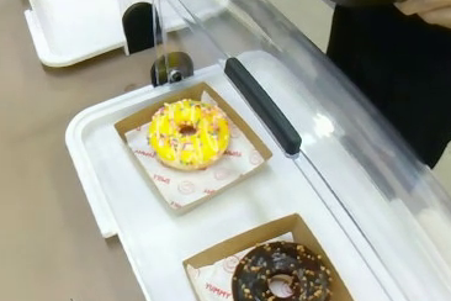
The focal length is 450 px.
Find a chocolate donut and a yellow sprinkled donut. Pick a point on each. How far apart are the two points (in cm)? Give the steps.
Chocolate donut: at (290, 263), depth ≈ 41.0 cm
Yellow sprinkled donut: at (189, 131), depth ≈ 50.7 cm
Gap across the image ≈ 16.8 cm
Depth gap = 50.7 − 41.0 = 9.7 cm
Distance = √(gap across the image² + depth gap²) = √(16.8² + 9.7²) = 19.4 cm
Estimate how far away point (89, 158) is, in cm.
50.1
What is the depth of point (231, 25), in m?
0.378
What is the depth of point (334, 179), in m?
0.281
